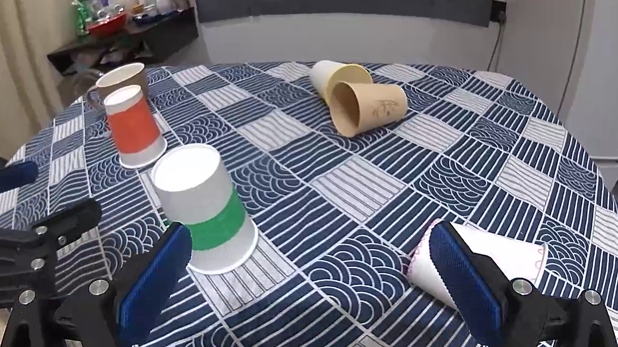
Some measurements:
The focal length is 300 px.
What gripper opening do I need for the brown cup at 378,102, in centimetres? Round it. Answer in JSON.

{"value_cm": 6}

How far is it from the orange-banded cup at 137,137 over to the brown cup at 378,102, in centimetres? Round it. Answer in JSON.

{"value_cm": 30}

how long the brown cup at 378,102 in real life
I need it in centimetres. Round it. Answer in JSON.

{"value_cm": 10}

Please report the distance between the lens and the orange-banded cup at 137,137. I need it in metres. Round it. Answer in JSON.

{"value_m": 0.33}

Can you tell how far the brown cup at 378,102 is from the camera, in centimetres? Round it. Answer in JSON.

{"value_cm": 35}

